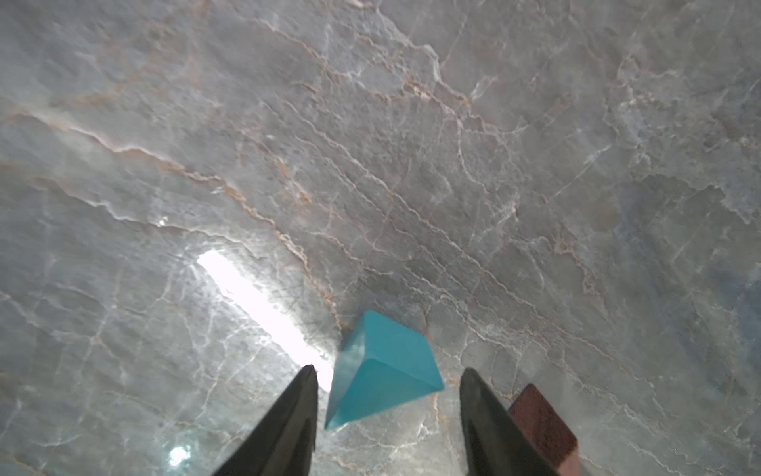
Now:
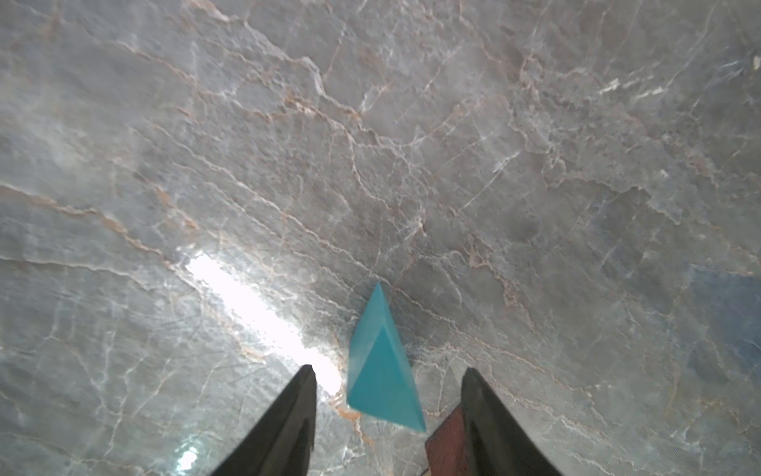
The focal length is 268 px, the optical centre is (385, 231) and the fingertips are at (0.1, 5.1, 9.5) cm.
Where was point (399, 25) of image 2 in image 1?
[514, 20]
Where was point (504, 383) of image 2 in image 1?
[575, 369]
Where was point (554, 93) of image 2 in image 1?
[647, 92]
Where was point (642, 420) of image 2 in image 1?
[699, 414]
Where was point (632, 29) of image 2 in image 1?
[722, 36]
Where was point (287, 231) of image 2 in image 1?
[391, 208]
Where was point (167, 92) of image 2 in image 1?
[299, 70]
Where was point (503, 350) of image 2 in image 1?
[577, 336]
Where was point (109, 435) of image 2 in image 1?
[203, 398]
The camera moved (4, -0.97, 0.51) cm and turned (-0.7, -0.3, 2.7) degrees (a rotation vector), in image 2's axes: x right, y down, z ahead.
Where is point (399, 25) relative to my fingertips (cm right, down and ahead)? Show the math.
Match in image 1: (514, 20)
Lens distortion: small
Without the rotation = (514, 20) rotated by (0.7, 0.3, -2.7) degrees = (507, 8)
Disparity in x = 507 - 399 = 108 px
Pixels from centre = 507 - 385 = 122 px
Depth = (focal length · move right - pixels from centre · move ahead) / disparity = (268 · 4 - 122 · 0.51) / 108 = (1072 - 62.22) / 108 = 1009.78 / 108 = 9.3 cm
Right of the camera ≈ 0.5 cm
Down from the camera ≈ -6.7 cm
From the fingertips = (right, down, depth) - fingertips = (0.5, -6.7, 9.3) - (0.1, 5.1, 9.5) = (0.4, -11.8, -0.2) cm
Between the fingers? no
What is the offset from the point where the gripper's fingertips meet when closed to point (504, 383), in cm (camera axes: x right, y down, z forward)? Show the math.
Match in image 1: (575, 369)
Lens distortion: small
Without the rotation = (575, 369) rotated by (0.7, 0.3, -2.7) degrees = (582, 356)
Disparity in x = 582 - 504 = 78 px
Pixels from centre = 582 - 385 = 197 px
Depth = (focal length · move right - pixels from centre · move ahead) / disparity = (268 · 4 - 197 · 0.51) / 78 = (1072 - 100.47) / 78 = 971.53 / 78 = 12.5 cm
Right of the camera ≈ 5.5 cm
Down from the camera ≈ 6.7 cm
From the fingertips = (right, down, depth) - fingertips = (5.5, 6.7, 12.5) - (0.1, 5.1, 9.5) = (5.4, 1.6, 3.0) cm
Between the fingers? no
